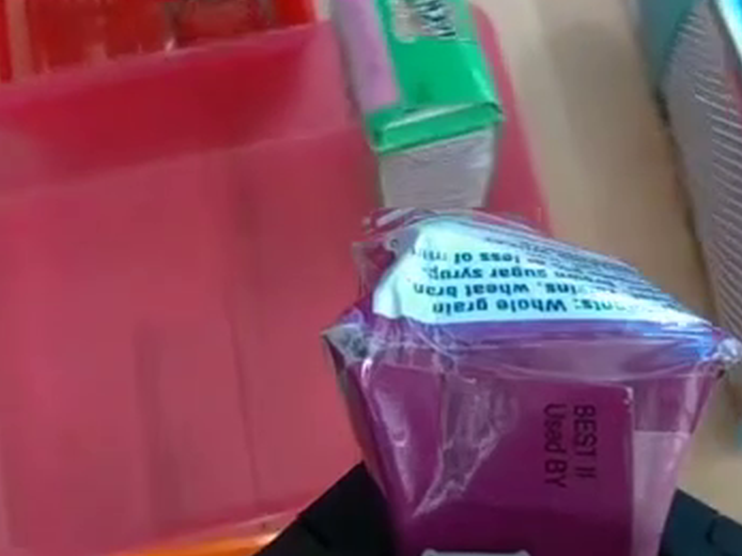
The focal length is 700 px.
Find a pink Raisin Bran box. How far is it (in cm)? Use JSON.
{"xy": [531, 371], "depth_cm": 6.4}
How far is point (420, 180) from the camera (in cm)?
23.0
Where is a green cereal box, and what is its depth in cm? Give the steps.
Pixel: (422, 78)
Endpoints: (355, 100), (487, 64)
Span in pixels = √((487 − 355)² + (100 − 64)²) = 137 px
True span ≈ 4.0 cm
Depth = focal length × true span / span in pixels = 700 × 4.0 / 137 = 20.4 cm
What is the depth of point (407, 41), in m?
0.205
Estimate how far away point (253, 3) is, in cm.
27.7
